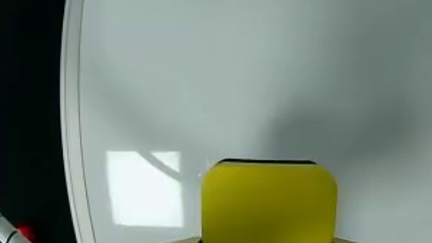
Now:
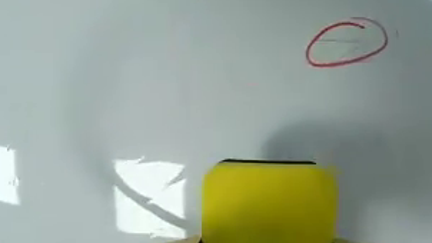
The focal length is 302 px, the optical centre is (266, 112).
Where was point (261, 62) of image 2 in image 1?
out of view
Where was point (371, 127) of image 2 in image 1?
out of view
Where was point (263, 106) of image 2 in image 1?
out of view
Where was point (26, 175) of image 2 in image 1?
hidden
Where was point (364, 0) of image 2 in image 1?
out of view
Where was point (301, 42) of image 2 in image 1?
out of view
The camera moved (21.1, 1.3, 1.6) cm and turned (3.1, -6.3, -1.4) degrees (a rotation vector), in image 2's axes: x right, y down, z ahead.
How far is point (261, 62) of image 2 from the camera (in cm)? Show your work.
In image 1: out of view, so can't triangulate
Estimated depth ≈ 17.0 cm
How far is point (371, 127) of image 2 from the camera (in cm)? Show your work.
In image 1: out of view, so can't triangulate
Estimated depth ≈ 16.5 cm
